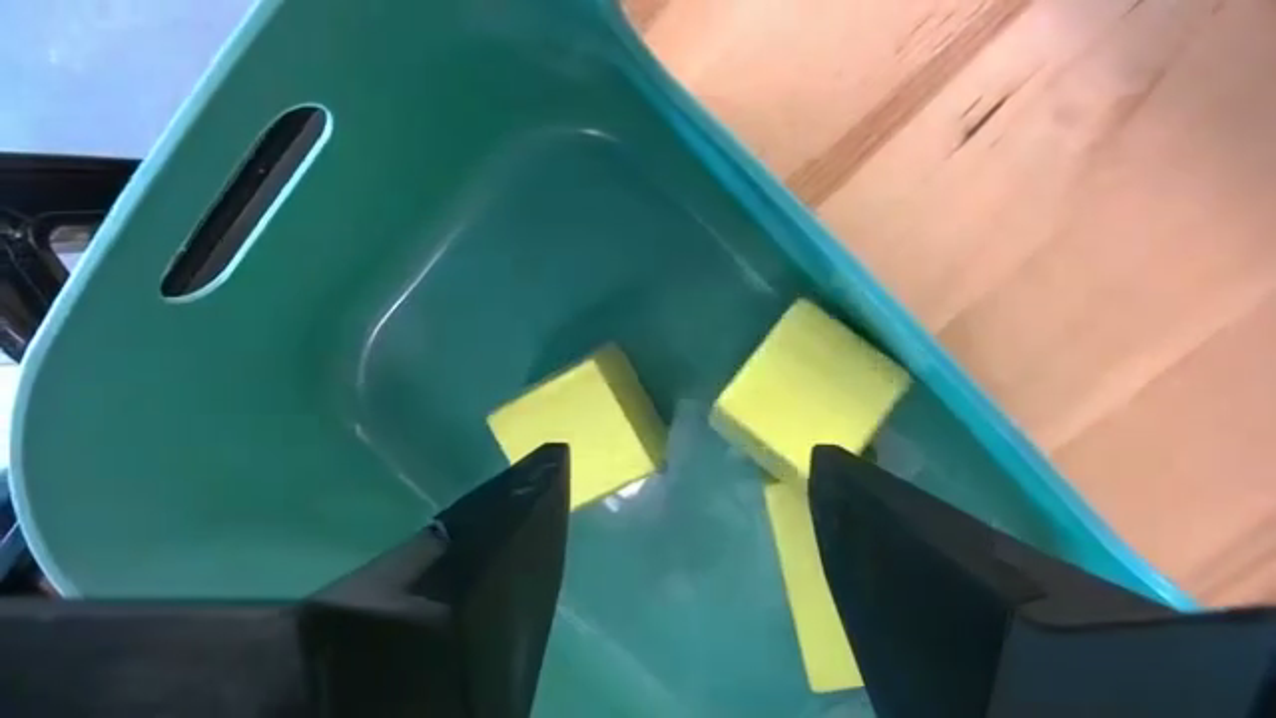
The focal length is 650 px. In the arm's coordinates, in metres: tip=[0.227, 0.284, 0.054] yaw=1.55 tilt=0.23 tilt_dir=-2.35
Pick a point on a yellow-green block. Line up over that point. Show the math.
Yellow-green block: at (587, 409)
Where the gripper would land: (715, 422)
Error right in the image ≈ -0.028 m
Error up in the image ≈ 0.002 m
Image right, in the arm's axes = (cos(yaw), sin(yaw)) = (cos(1.55), sin(1.55)) = (0.021, 1.000)
Image up, in the arm's axes = (-sin(yaw), cos(yaw)) = (-1.000, 0.021)
Move = error right × image right + error up × image up = -0.028 × (0.021, 1.000) + 0.002 × (-1.000, 0.021) = (-0.003, -0.028) m
Target = tip + move = (0.227, 0.284) + (-0.003, -0.028) = (0.224, 0.256) m
Length of the move = √((-0.003)² + (-0.028)²) = 0.028 m
Already lined up (within 0.02 m)? 0.028 ≥ 0.02, so no
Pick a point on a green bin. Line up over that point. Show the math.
Green bin: at (489, 210)
Where the gripper would land: (715, 422)
Error right in the image ≈ -0.061 m
Error up in the image ≈ 0.048 m
Image right, in the arm's axes = (cos(yaw), sin(yaw)) = (cos(1.55), sin(1.55)) = (0.021, 1.000)
Image up, in the arm's axes = (-sin(yaw), cos(yaw)) = (-1.000, 0.021)
Move = error right × image right + error up × image up = -0.061 × (0.021, 1.000) + 0.048 × (-1.000, 0.021) = (-0.049, -0.060) m
Target = tip + move = (0.227, 0.284) + (-0.049, -0.060) = (0.178, 0.224) m
Length of the move = √((-0.049)² + (-0.060)²) = 0.077 m
Already lined up (within 0.02 m)? 0.077 ≥ 0.02, so no
